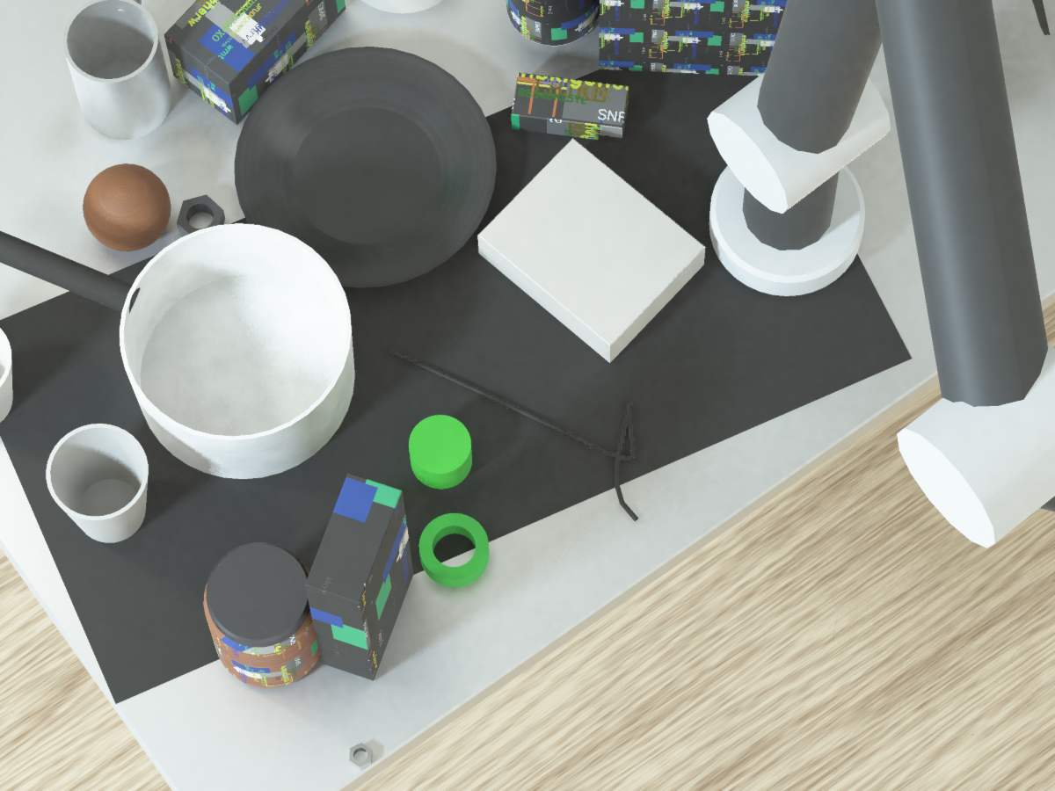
The box at pixel <591, 250> is how far from the camera (meters)? The depth is 2.92 m.
Give me the depth of the nut at pixel <359, 749>. (Unit: meters) 2.82 m, roughly.
Relative to the camera, is the surface at <789, 780> nearer than the surface at <333, 365>? no
what is distance of the pot at pixel <225, 344> to the camera
(Unit: meters) Close to 2.93 m.
Determine the distance from the surface at <232, 76> to the box at pixel <591, 250>. (Unit: meters) It comes to 0.30 m.
